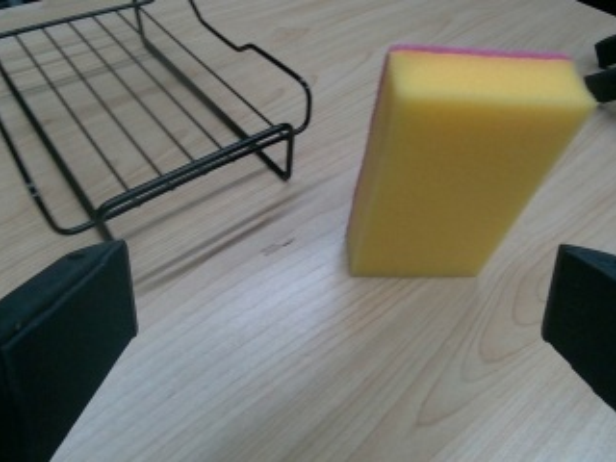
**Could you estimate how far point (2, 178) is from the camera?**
24 centimeters.

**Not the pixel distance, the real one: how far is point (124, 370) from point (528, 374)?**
18 centimeters.

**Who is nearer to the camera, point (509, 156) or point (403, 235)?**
Point (509, 156).

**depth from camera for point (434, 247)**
20 centimeters.

